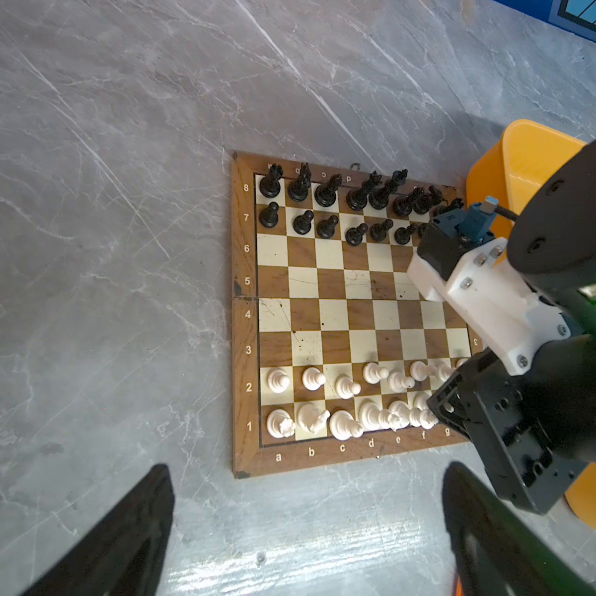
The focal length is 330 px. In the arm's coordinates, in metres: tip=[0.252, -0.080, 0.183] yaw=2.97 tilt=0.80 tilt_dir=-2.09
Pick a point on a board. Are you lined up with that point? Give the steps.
Board: at (340, 314)
Spot straight below the gripper: (232, 430)
Gap right in the picture ≈ 0.085 m
Gap up in the picture ≈ 0.083 m
Picture right, in the arm's axes = (cos(yaw), sin(yaw)) = (cos(2.97), sin(2.97)) = (-0.985, 0.171)
Picture up, in the arm's axes = (-sin(yaw), cos(yaw)) = (-0.171, -0.985)
Move = gap right × picture right + gap up × picture up = 0.085 × (-0.985, 0.171) + 0.083 × (-0.171, -0.985) = (-0.098, -0.067) m
New position = tip + move = (0.252, -0.080) + (-0.098, -0.067) = (0.154, -0.147) m
Distance to move = √((-0.098)² + (-0.067)²) = 0.119 m
Lined up (within 0.02 m)? 0.119 ≥ 0.02, so no
